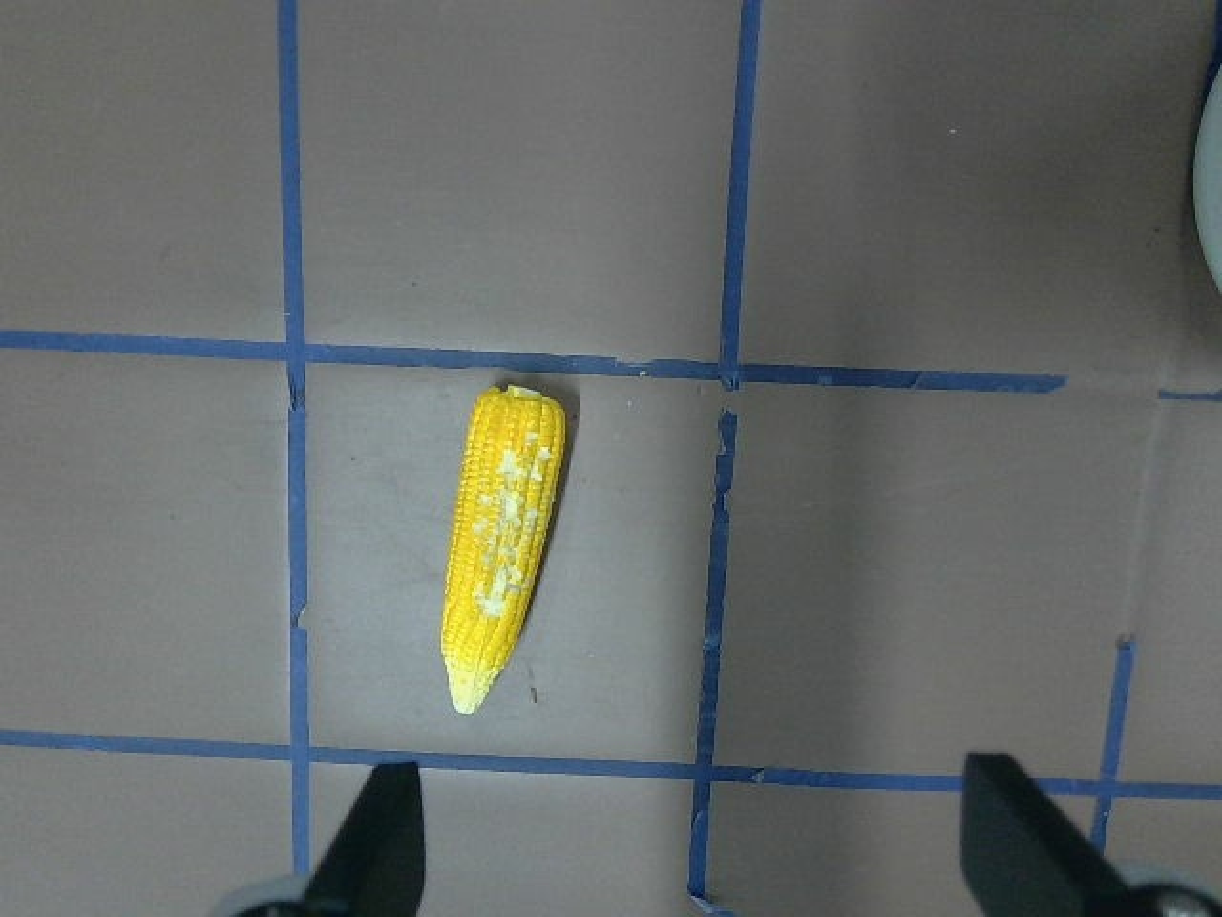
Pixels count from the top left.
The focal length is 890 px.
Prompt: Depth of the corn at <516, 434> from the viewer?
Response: 45.0 cm

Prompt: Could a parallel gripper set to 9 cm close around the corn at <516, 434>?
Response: yep

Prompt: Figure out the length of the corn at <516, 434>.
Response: 18.3 cm

